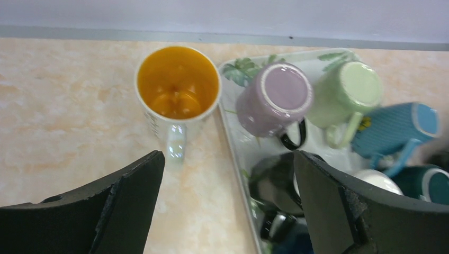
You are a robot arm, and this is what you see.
Q: Left or right of the claw is the lilac mug?
A: Right
Q: what sideways move puts the gripper in line with the tray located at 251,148?
A: Right 3.6 cm
Q: Would you say the handle located at 177,138 is left or right of the gripper?
A: Left
Q: Tell me the along-axis distance from the gripper's tips to the lilac mug.
A: 12.2 cm
Q: would 22 cm of forward travel leave the gripper short of the tray
(Y/N)
A: N
